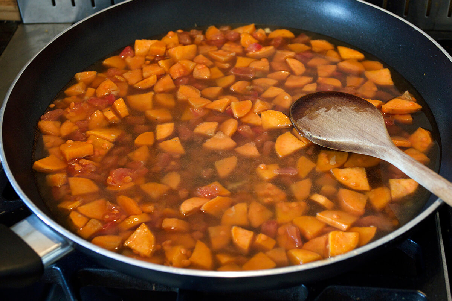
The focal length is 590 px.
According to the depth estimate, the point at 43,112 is 0.454 m from the camera.
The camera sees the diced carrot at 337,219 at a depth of 0.380 m.
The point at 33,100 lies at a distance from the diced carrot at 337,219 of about 0.241 m.
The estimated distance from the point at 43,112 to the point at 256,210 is 0.187 m.
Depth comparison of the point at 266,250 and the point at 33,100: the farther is the point at 33,100.
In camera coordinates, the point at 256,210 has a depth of 0.388 m.
